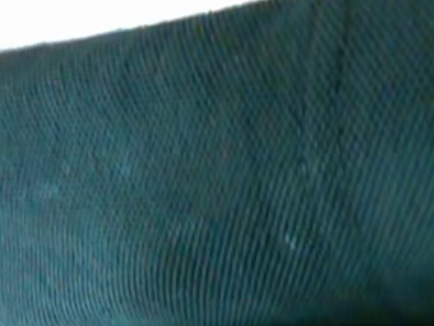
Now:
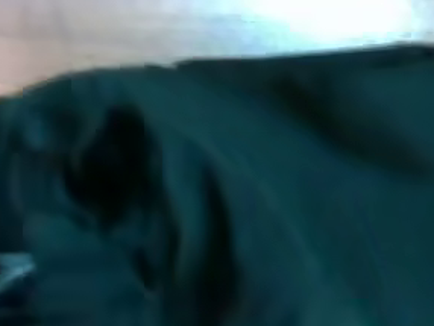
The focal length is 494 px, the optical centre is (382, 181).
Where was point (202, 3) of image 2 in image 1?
out of view
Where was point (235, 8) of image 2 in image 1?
out of view
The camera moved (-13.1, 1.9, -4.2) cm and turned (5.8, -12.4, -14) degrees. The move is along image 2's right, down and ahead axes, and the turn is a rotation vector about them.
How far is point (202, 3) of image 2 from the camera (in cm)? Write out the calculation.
In image 1: out of view, so can't triangulate
Depth ≈ 24.2 cm
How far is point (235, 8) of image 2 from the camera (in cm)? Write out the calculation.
In image 1: out of view, so can't triangulate
Depth ≈ 23.3 cm
